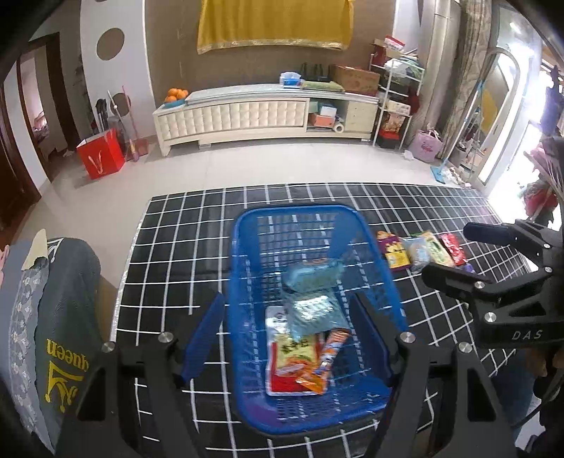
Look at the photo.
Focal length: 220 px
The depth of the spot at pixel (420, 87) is 1.23 metres.
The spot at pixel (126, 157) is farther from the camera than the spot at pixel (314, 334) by 1.14 metres.
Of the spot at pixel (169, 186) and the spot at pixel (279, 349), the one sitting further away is the spot at pixel (169, 186).
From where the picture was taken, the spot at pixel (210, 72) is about 1.27 metres away.
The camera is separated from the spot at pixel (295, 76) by 1.27 metres.
